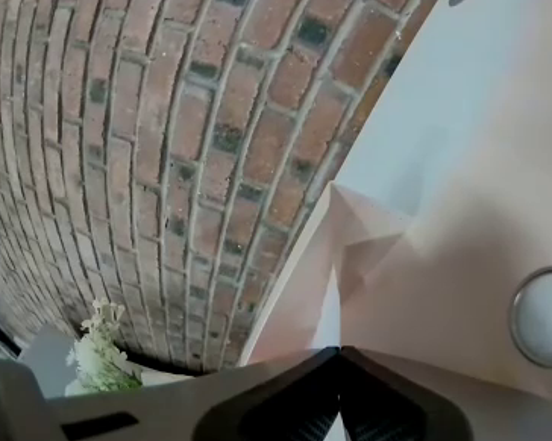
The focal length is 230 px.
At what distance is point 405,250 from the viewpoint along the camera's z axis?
11.7cm

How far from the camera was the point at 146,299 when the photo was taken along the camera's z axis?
0.585 m

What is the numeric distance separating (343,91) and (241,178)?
19.8cm

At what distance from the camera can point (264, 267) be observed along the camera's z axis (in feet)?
1.538

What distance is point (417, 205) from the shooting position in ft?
0.398

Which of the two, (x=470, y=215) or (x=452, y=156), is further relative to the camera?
(x=452, y=156)

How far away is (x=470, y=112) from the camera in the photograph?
0.094 meters

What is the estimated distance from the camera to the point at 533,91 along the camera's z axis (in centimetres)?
5.4

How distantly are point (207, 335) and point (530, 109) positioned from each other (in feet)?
2.533

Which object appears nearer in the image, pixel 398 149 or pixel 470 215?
pixel 470 215

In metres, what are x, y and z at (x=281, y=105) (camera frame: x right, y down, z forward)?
(0.002, -0.159, 0.307)

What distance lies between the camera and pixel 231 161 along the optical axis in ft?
1.184

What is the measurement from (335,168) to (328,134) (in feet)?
0.180

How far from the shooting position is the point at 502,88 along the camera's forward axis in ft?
0.239

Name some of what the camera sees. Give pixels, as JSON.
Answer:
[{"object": "paper", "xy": [328, 299]}]

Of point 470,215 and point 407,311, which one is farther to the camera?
point 407,311

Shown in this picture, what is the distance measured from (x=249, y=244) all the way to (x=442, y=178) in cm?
37.2

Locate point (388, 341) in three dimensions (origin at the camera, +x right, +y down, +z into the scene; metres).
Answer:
(0.059, 0.067, 0.104)
